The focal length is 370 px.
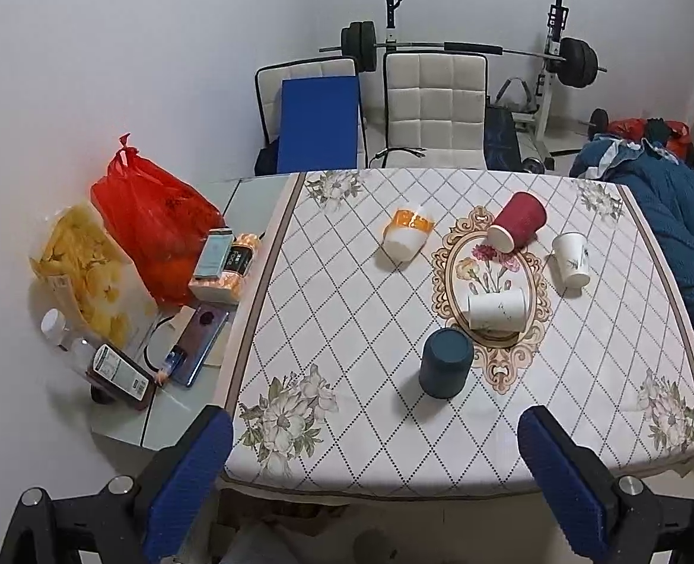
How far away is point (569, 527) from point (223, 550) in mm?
1207

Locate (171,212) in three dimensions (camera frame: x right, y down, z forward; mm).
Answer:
(-331, -134, 624)

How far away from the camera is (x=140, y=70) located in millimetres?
630

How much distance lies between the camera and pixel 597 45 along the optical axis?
1600mm

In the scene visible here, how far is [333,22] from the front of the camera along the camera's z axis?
184.0cm

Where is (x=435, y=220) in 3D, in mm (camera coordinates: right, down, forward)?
(177, -126, 714)

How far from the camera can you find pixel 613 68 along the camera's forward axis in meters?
1.69

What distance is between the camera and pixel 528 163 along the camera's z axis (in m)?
1.81

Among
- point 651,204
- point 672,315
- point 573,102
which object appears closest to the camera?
point 672,315

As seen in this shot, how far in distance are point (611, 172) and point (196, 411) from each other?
1.95m

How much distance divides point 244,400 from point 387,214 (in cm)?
45.4

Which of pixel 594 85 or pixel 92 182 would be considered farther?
pixel 594 85

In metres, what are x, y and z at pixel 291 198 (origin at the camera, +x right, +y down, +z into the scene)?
(-0.128, -0.192, 0.815)

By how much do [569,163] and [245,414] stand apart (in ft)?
7.73

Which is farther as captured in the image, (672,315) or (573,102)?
(573,102)

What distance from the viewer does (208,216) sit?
0.70 metres

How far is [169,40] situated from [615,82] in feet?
8.82

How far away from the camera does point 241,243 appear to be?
66.8cm

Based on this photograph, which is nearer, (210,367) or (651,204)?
(210,367)

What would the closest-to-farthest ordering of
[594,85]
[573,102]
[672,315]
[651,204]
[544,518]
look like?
[672,315], [544,518], [651,204], [594,85], [573,102]

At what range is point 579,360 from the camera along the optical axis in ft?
1.60

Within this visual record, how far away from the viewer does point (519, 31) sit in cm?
169.4

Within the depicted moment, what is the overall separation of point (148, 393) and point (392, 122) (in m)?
1.26
